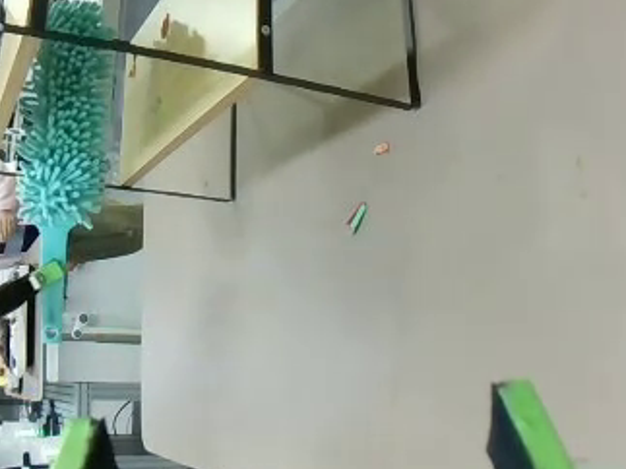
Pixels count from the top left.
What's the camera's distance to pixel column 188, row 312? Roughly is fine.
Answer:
42 in
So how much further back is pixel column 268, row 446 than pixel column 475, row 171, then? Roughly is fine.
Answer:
10 in
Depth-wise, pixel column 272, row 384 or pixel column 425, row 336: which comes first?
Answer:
pixel column 425, row 336
